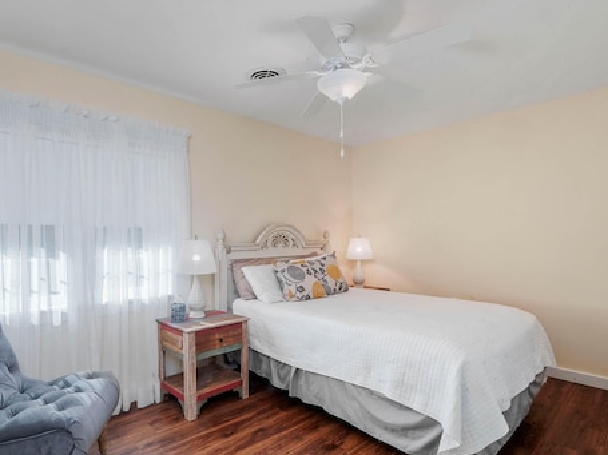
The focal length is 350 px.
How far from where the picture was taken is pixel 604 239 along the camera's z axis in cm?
321

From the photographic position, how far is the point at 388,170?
4458mm

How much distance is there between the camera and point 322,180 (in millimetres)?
4347

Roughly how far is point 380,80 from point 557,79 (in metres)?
1.33

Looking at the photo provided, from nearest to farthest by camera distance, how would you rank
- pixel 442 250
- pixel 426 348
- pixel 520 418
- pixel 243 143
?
pixel 426 348 < pixel 520 418 < pixel 243 143 < pixel 442 250

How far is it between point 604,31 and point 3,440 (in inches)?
147

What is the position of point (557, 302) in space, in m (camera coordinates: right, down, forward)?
(2.17, 0.66, 3.39)

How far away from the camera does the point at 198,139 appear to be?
3.02 metres

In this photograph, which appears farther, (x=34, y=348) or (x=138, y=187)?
(x=138, y=187)

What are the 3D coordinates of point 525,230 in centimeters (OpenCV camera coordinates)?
(199, 3, 354)

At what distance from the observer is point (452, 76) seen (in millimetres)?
2831

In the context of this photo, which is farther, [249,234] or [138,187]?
[249,234]

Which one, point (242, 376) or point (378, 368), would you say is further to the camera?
point (242, 376)

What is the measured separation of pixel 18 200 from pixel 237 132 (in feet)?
6.32

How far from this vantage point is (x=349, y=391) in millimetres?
2271

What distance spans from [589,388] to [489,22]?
9.79 ft

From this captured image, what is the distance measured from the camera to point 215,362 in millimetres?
2983

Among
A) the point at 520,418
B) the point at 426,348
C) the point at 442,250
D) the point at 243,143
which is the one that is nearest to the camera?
the point at 426,348

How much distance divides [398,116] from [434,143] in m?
0.67

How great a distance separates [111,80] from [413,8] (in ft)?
6.79

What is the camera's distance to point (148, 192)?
2.62 meters

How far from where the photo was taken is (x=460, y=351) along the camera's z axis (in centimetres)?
189

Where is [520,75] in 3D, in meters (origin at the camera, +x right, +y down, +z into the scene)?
(1.56, -1.12, 2.87)
